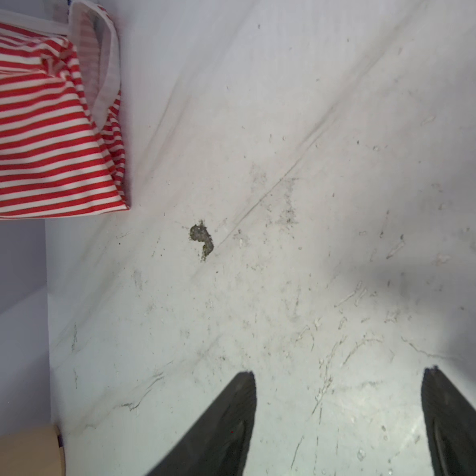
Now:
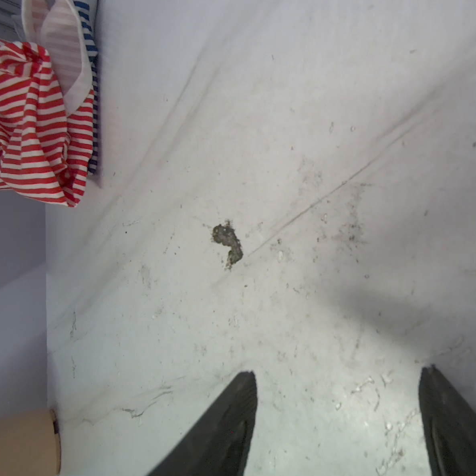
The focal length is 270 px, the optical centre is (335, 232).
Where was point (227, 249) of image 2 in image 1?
[202, 244]
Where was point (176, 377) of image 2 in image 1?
[166, 363]
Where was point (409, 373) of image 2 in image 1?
[331, 315]
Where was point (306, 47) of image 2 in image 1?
[250, 79]
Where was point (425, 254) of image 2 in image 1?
[335, 224]
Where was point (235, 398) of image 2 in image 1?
on the gripper
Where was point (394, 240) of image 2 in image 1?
[315, 217]
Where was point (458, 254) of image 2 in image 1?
[354, 221]
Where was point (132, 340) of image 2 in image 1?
[128, 339]
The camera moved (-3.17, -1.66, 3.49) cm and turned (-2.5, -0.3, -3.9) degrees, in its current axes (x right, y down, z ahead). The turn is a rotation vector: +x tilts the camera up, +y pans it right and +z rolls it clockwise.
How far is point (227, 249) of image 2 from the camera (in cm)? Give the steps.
In image 1: (202, 244)
Lens distortion: small
Corrected for the turn = (202, 244) rotated by (2.5, 0.3, 3.9) degrees = (204, 223)
Disparity in y = 223 - 249 = -26 px
Pixels from centre = 223 - 232 = -9 px
Depth = (focal length * move down - pixels from centre * move ahead) / disparity = (270 * (-1.66) - (-9) * 3.49) / (-26) = (-448.2 - (-31.41)) / (-26) = -416.79 / (-26) = 16.0 cm
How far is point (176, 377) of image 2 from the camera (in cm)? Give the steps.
In image 1: (166, 363)
Lens distortion: small, but non-square pixels can throw off triangulation
Estimated depth: about 20.3 cm
